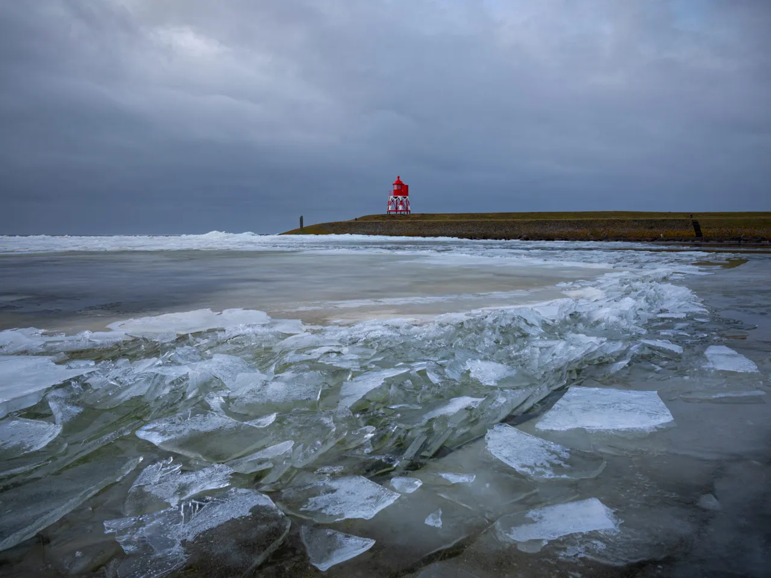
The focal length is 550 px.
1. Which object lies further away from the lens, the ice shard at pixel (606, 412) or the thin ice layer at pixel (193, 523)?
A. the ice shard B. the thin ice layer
A
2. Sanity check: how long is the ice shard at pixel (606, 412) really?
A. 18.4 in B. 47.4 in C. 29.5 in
C
